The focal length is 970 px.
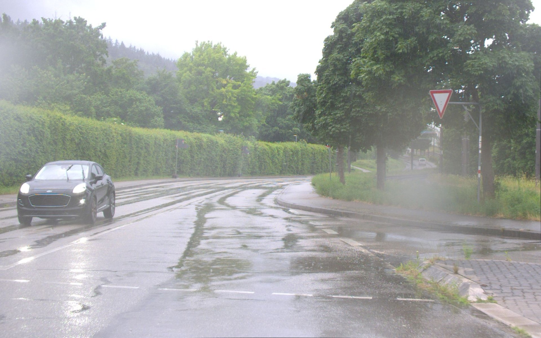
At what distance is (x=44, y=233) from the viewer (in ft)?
63.5

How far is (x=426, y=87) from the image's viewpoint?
1071 inches

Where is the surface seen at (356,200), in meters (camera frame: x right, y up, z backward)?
(3.06, -1.22, -33.53)

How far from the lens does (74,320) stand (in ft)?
29.7

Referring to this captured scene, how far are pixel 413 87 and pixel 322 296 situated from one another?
17.7 metres

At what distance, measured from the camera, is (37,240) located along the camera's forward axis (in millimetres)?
18188

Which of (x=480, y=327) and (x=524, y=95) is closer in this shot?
(x=480, y=327)

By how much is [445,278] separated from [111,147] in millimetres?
52572

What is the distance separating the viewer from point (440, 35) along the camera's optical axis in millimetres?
25682

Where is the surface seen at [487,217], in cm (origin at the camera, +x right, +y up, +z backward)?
(559, -133, -2467)

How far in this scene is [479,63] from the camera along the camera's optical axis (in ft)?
82.1

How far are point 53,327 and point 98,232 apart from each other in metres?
10.8

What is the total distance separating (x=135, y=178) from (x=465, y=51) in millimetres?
43225

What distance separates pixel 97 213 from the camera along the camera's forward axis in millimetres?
22739

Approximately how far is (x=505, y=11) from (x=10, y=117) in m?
25.0

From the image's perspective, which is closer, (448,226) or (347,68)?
(448,226)

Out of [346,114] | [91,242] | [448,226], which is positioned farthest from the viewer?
[346,114]

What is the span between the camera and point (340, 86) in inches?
1470

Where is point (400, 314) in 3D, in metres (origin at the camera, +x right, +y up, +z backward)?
(1.33, -1.49, -9.73)

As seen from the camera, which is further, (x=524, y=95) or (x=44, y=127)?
(x=44, y=127)

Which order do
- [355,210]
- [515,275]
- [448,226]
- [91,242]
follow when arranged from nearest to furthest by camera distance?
[515,275] < [91,242] < [448,226] < [355,210]

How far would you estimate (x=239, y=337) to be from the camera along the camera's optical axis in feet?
27.3

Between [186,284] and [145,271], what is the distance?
1165 mm
